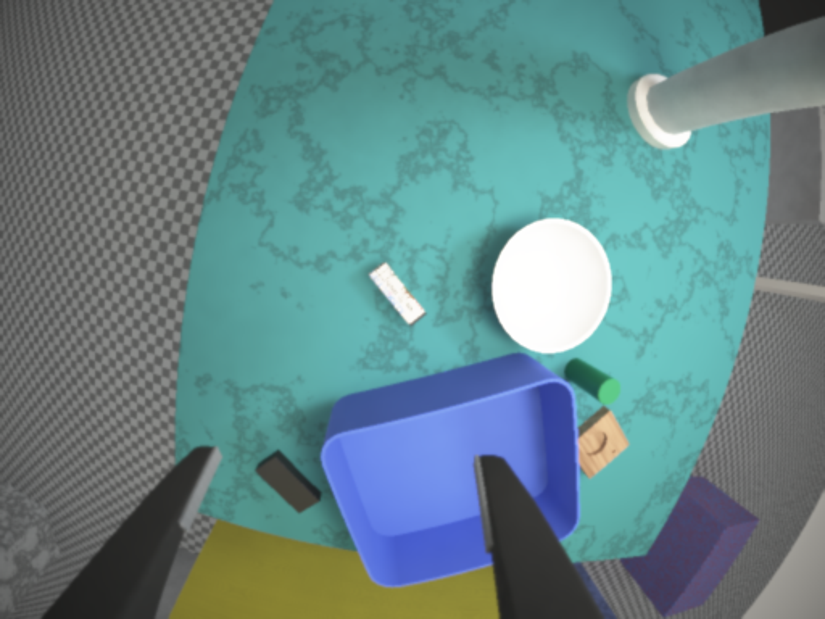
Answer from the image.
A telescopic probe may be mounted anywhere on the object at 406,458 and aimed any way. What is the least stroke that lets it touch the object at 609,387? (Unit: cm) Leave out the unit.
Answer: 2.9
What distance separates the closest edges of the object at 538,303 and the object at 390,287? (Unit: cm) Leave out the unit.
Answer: 6.1
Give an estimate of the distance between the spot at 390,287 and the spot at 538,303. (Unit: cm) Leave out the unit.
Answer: 14.7
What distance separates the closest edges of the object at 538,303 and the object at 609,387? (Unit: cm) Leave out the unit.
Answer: 3.2
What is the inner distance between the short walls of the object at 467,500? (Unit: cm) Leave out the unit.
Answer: 21.1
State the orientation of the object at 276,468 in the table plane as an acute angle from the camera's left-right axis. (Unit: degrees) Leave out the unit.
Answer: 54
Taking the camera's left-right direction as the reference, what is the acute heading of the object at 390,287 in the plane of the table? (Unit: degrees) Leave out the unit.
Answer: 52
